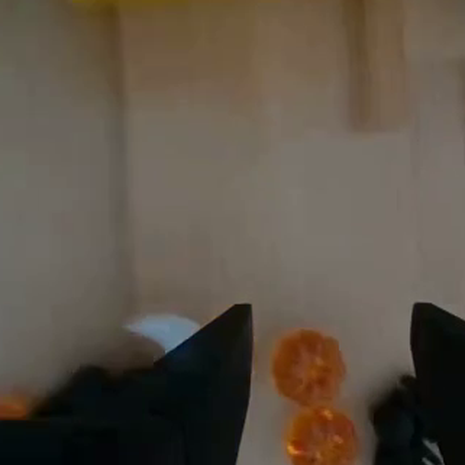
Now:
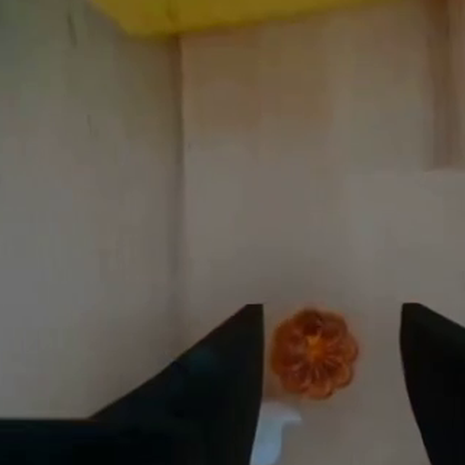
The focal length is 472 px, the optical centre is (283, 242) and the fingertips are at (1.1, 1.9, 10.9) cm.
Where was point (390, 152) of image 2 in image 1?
[312, 118]
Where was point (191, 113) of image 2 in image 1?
[131, 80]
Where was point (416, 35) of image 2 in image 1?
[335, 11]
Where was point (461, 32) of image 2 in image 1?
[374, 8]
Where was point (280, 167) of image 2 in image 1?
[215, 131]
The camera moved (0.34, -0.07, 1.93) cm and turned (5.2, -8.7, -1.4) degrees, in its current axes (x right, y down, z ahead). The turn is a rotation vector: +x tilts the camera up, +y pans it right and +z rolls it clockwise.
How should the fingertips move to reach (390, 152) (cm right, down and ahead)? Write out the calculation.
Same point in image 1: (312, 118)
Lens distortion: small, but the parallax is too slight for a reliable depth
Depth by eye ~ 13.5 cm
Right of the camera = (x - centre x) * depth / focal length = (390 - 283) * 13.5 / 472 = 3.1 cm
Down from the camera = (y - centre y) * depth / focal length = (152 - 242) * 13.5 / 472 = -2.6 cm
Offset = (right, down, depth) - fingertips = (3.1, -2.6, 13.5) - (1.1, 1.9, 10.9) = (2.0, -4.5, 2.6) cm
If I closed now, would that point be between the fingertips? no
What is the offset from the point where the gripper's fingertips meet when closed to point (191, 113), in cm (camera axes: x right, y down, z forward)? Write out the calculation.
Same point in image 1: (131, 80)
Lens distortion: small
With the camera's turn undone = (131, 80) rotated by (-5.2, 8.7, 1.4) degrees = (213, 129)
Shift in x = 213 - 191 = 22 px
Pixels from centre = 213 - 283 = -70 px
Depth = (focal length * move right - pixels from centre * move ahead) / shift = (472 * 0.34 - (-70) * 1.93) / 22 = (160.48 - (-135.1)) / 22 = 295.58 / 22 = 13.4 cm
Right of the camera = (x - centre x) * depth / focal length = (191 - 283) * 13.4 / 472 = -2.6 cm
Down from the camera = (y - centre y) * depth / focal length = (113 - 242) * 13.4 / 472 = -3.7 cm
Offset = (right, down, depth) - fingertips = (-2.6, -3.7, 13.4) - (1.1, 1.9, 10.9) = (-3.7, -5.6, 2.5) cm
If I closed now, would that point be between the fingertips? no
